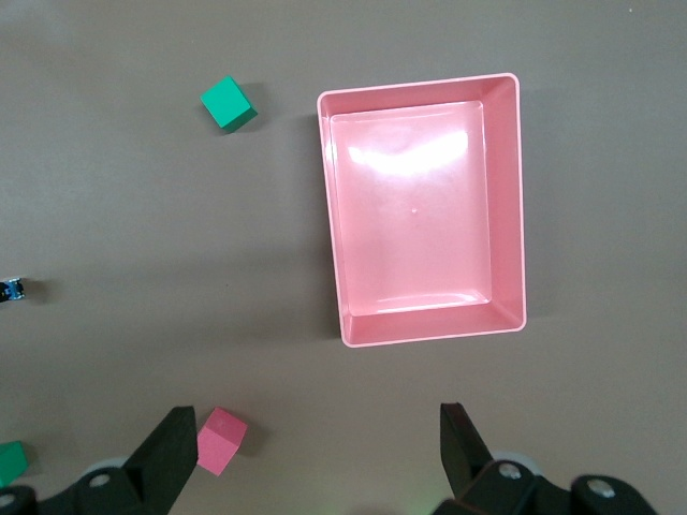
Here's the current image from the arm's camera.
**Question:** What is the Euclidean distance between the pink tray at 423,179 and the green cube at 225,101?
**Answer:** 289 millimetres

**Question:** Please check if the green cube at 225,101's width goes beyond 20 millimetres.
**Answer:** Yes

